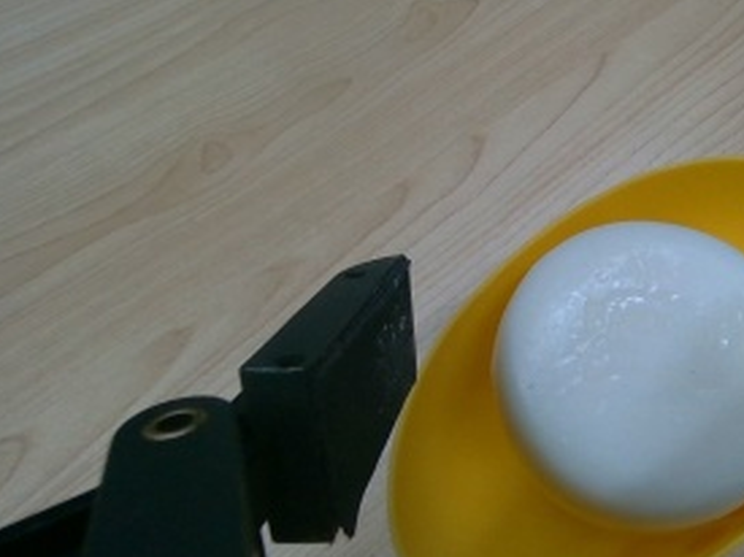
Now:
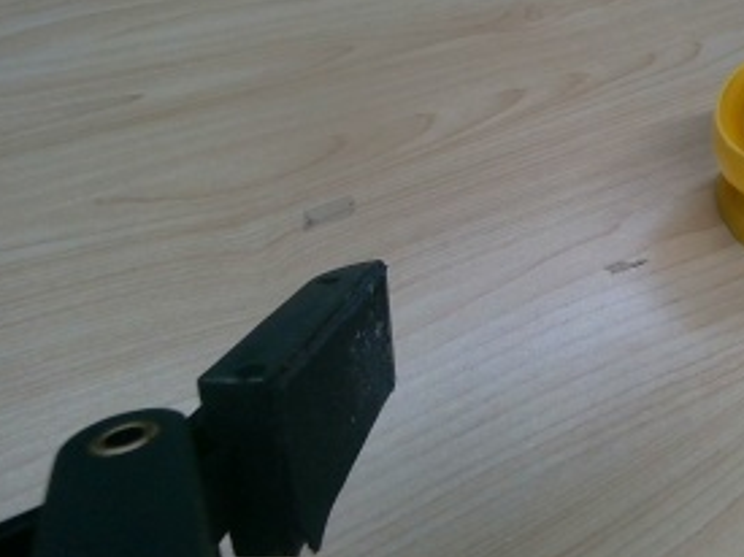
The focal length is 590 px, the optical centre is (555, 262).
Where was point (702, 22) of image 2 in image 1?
[486, 92]
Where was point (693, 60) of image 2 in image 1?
[472, 175]
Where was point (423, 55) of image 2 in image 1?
[21, 300]
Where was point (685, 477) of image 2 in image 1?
out of view
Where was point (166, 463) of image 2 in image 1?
on the gripper
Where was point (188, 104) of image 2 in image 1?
out of view
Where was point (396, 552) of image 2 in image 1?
out of view
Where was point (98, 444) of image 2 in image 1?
on the gripper
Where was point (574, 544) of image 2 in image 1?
out of view
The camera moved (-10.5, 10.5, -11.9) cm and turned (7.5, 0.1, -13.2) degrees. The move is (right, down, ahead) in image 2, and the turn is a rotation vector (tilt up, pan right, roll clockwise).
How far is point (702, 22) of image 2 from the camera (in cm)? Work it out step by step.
In image 1: (486, 92)
Lens distortion: small
With the camera's turn undone = (486, 92) rotated by (-7.5, -0.1, 13.2) degrees = (518, 161)
Parallax in x = 518 - 702 = -184 px
Pixels from centre = 518 - 555 = -37 px
Depth = (focal length × move right - pixels from centre × move ahead) / parallax = (590 × (-10.5) - (-37) × (-11.9)) / (-184) = (-6195 - 440.3) / (-184) = -6635.3 / (-184) = 36.1 cm
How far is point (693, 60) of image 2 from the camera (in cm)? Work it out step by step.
In image 1: (472, 175)
Lens distortion: small
With the camera's turn undone = (472, 175) rotated by (-7.5, -0.1, 13.2) degrees = (485, 236)
Parallax in x = 485 - 693 = -208 px
Pixels from centre = 485 - 555 = -70 px
Depth = (focal length × move right - pixels from centre × move ahead) / parallax = (590 × (-10.5) - (-70) × (-11.9)) / (-208) = (-6195 - 833) / (-208) = -7028 / (-208) = 33.8 cm
